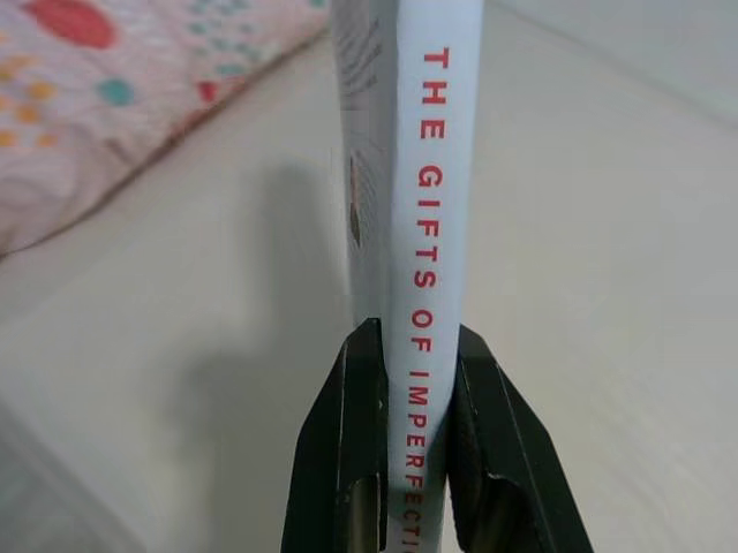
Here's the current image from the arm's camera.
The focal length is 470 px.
Q: For the log: distance between the point at (363, 449) and the thin book located at (415, 173)? Reply in plain English.
A: Estimated: 39mm.
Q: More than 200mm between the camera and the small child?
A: There isn't a small child in this view.
Q: Depth estimate for the point at (40, 95), please. Reply in plain English.
A: About 355mm.
